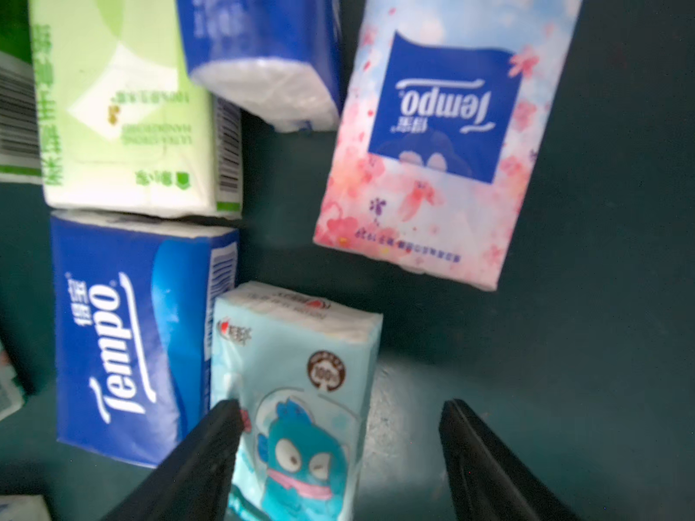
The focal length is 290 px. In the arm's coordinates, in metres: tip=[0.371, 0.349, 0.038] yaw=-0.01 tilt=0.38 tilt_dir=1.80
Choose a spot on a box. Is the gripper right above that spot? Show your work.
Box: at (143, 274)
Where the gripper would land: (343, 426)
Gap right in the picture ≈ -0.059 m
Gap up in the picture ≈ 0.046 m
Picture right, in the arm's axes = (cos(yaw), sin(yaw)) = (cos(-0.01), sin(-0.01)) = (1.000, -0.010)
Picture up, in the arm's axes = (-sin(yaw), cos(yaw)) = (0.010, 1.000)
Move = gap right * picture right + gap up * picture up = -0.059 * (1.000, -0.010) + 0.046 * (0.010, 1.000) = (-0.059, 0.047) m
Goal = tip + move = (0.371, 0.349) + (-0.059, 0.047) = (0.312, 0.396) m
Distance to move = sqrt((-0.059)^2 + 0.047^2) = 0.075 m
Lined up (within 0.02 m)? 0.075 >= 0.02, so no
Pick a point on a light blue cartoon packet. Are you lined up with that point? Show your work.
Light blue cartoon packet: at (294, 346)
Where the gripper would land: (343, 426)
Gap right in the picture ≈ -0.014 m
Gap up in the picture ≈ 0.029 m
Picture right, in the arm's axes = (cos(yaw), sin(yaw)) = (cos(-0.01), sin(-0.01)) = (1.000, -0.010)
Picture up, in the arm's axes = (-sin(yaw), cos(yaw)) = (0.010, 1.000)
Move = gap right * picture right + gap up * picture up = -0.014 * (1.000, -0.010) + 0.029 * (0.010, 1.000) = (-0.014, 0.029) m
Goal = tip + move = (0.371, 0.349) + (-0.014, 0.029) = (0.357, 0.378) m
Distance to move = sqrt((-0.014)^2 + 0.029^2) = 0.032 m
Lined up (within 0.02 m)? 0.032 >= 0.02, so no
